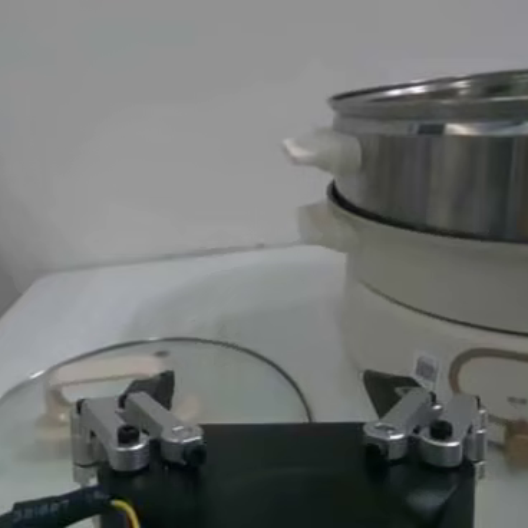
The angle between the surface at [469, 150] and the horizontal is 87°.
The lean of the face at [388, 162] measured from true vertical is 3°.
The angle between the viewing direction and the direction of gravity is 68°.
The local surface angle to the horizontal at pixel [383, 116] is 83°.
